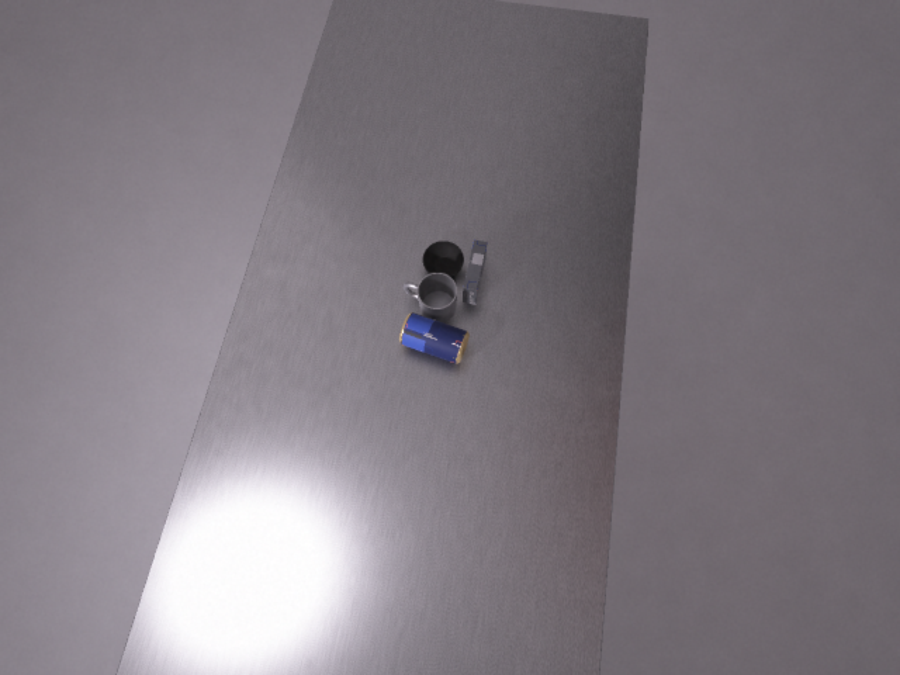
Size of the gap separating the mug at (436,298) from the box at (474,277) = 1.2 cm
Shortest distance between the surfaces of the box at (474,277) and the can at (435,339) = 6.8 cm
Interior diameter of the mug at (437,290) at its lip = 7.1 cm
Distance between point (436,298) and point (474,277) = 10.4 cm
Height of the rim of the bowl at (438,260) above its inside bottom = 2.9 cm
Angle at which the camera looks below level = 71°
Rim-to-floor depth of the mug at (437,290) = 7.7 cm
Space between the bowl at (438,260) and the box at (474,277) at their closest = 1.4 cm
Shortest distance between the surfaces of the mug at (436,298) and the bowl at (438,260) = 1.2 cm
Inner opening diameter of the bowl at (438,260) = 8.1 cm
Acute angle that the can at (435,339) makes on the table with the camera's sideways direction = 20°
